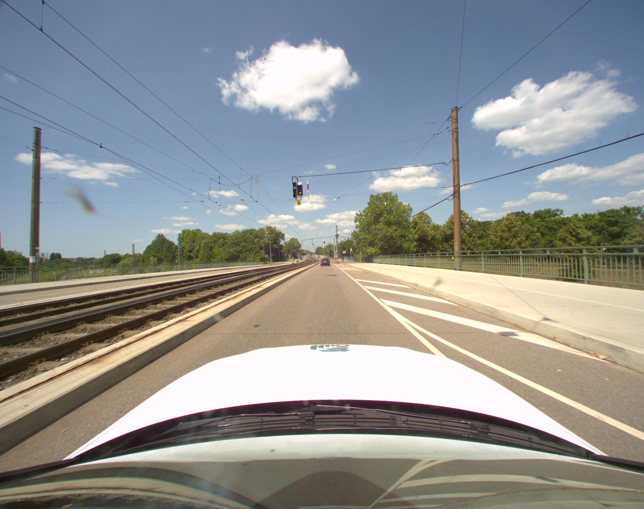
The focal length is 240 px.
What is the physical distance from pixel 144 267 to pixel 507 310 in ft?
110

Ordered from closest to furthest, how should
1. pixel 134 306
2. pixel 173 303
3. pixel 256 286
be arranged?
1. pixel 134 306
2. pixel 173 303
3. pixel 256 286

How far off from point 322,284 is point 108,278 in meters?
19.6

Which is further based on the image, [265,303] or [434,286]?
[434,286]

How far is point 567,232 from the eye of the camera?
29391mm

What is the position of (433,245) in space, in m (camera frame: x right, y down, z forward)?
(28.07, -2.06, 63.23)

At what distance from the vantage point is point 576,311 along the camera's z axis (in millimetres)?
4888

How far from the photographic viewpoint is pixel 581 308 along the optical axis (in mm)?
5071

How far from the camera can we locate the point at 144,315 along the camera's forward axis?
6.16 m

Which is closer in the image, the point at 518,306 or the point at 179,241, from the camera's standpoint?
the point at 518,306

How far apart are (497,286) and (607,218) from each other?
68890mm

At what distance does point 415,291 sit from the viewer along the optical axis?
9.82 metres

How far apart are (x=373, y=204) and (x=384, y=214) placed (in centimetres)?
341

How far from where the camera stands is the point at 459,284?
950 cm

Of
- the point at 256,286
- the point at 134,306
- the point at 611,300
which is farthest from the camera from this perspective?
the point at 256,286

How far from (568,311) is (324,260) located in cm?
3960

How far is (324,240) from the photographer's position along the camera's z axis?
66.0 meters

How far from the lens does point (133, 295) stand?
8.70 metres

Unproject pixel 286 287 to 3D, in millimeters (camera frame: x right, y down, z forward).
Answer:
(-1937, 1647, 11757)

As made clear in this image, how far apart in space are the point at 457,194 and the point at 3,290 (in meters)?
27.7

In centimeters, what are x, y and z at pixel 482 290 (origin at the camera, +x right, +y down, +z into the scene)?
(505, 120, 779)

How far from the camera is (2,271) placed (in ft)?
51.2

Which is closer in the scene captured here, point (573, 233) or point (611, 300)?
point (611, 300)
